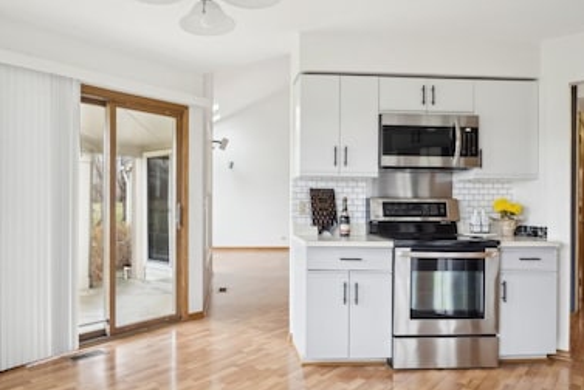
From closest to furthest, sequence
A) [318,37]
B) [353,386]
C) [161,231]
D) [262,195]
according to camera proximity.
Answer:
[353,386] < [318,37] < [161,231] < [262,195]

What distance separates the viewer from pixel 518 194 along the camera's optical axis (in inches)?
149

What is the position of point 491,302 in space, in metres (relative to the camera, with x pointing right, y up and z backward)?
(1.40, -0.76, -3.24)

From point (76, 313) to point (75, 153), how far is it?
1218 mm

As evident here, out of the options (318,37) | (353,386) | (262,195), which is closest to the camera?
(353,386)

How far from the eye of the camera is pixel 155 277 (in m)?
4.18

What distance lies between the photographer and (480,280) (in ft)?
10.6

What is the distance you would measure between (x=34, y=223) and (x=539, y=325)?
12.1ft

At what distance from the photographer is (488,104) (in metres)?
3.59

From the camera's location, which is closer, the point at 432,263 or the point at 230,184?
the point at 432,263

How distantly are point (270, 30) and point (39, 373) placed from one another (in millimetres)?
2931

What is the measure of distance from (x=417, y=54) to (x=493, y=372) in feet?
7.81

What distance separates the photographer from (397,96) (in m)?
3.51

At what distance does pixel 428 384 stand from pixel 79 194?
301cm

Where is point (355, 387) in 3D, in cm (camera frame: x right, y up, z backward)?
(39, -122, -282)

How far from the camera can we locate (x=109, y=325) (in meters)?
3.66

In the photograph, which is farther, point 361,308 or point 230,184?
point 230,184

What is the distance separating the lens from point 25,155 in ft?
9.73

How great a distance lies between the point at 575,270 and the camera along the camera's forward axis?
4.29 m

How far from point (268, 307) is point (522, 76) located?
3.26m

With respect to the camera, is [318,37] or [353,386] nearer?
[353,386]

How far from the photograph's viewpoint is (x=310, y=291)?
311cm

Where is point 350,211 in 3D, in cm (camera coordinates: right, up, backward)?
(47, -14, -372)
